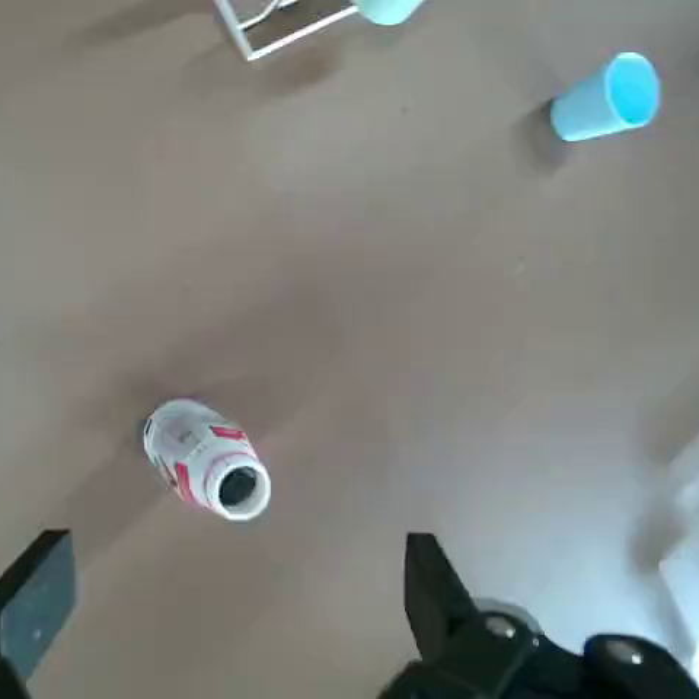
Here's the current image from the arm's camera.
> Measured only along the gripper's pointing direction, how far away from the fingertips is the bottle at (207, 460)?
approx. 7.7 inches
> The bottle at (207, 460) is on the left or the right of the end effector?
left
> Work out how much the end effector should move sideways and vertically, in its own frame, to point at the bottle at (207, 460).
left by 1.4 inches / down by 1.5 inches
